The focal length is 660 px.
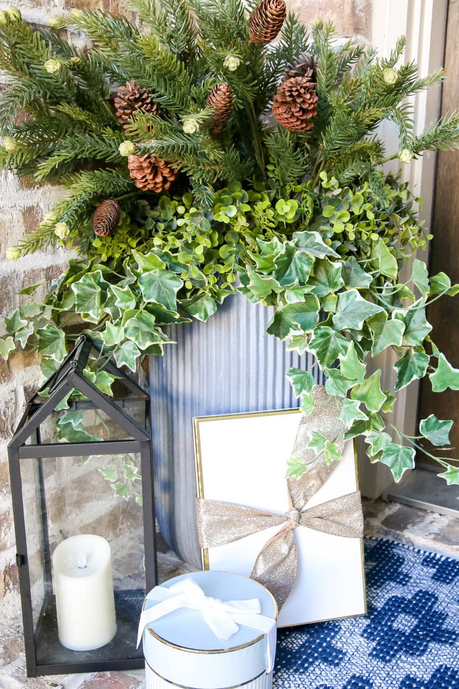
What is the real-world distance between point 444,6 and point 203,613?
1.10 meters

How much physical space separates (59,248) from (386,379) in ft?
2.11

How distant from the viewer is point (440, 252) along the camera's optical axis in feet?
4.20

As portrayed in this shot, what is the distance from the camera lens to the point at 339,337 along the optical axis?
0.77 meters

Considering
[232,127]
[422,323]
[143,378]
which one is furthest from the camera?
[143,378]

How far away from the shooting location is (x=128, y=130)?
81 centimetres

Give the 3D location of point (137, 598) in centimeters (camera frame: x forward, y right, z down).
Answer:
(87, -12, 33)

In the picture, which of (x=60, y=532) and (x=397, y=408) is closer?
(x=60, y=532)

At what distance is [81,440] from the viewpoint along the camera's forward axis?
83 cm

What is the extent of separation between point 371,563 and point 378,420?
38 cm

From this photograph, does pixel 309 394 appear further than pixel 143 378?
No

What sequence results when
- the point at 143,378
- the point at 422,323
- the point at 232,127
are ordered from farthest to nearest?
the point at 143,378 > the point at 232,127 > the point at 422,323

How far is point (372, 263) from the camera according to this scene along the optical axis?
85cm

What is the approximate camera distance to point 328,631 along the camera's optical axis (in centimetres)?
94

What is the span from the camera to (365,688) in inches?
32.9

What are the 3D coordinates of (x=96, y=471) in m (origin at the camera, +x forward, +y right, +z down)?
(0.81, -0.16, 0.16)

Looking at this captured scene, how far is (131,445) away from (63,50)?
21.0 inches

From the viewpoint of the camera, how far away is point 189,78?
0.84 meters

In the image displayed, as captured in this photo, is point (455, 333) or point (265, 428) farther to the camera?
point (455, 333)

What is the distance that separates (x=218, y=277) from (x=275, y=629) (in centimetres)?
44

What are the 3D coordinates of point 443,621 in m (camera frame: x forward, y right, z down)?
(0.97, 0.32, 0.41)

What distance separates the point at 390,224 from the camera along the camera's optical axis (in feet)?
3.11

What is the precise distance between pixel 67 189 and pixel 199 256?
225 millimetres
